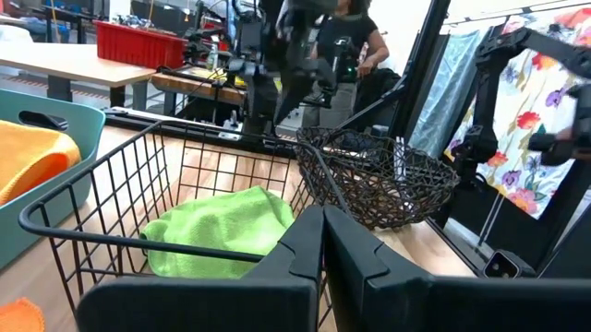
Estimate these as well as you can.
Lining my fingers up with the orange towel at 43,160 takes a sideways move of 28.3 centimeters left.
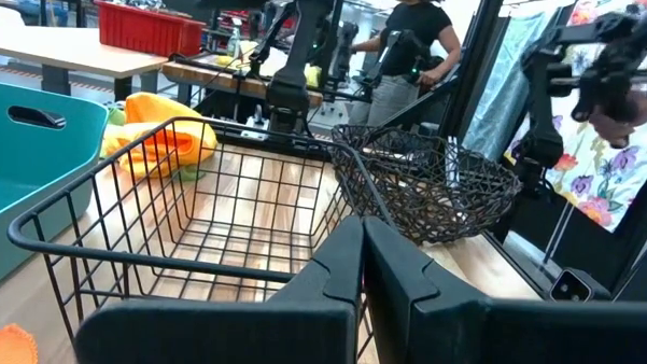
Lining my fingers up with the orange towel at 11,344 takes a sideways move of 20.8 centimeters left.
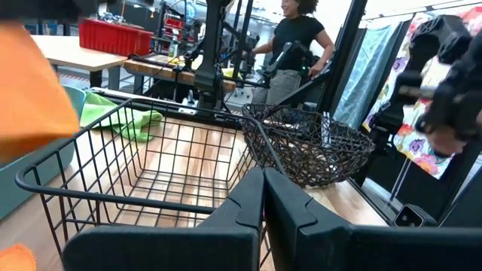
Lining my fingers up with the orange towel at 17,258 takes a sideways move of 20.7 centimeters left.
